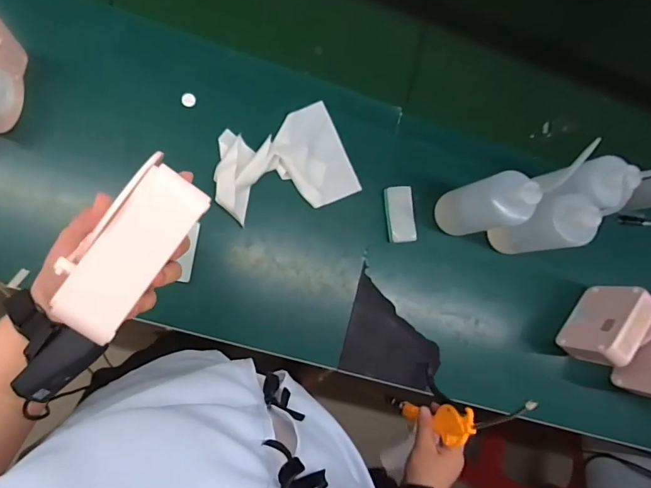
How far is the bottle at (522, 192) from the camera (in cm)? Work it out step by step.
Edge pixels: (434, 207), (594, 151)
Physical size: about 24.3 cm
Size in the image = sqrt((594 - 434)^2 + (207 - 151)^2) = 170 px
Focal length: about 420 px
Depth = focal length * physical size / size in the image = 420 * 24.3 / 170 = 60.0 cm
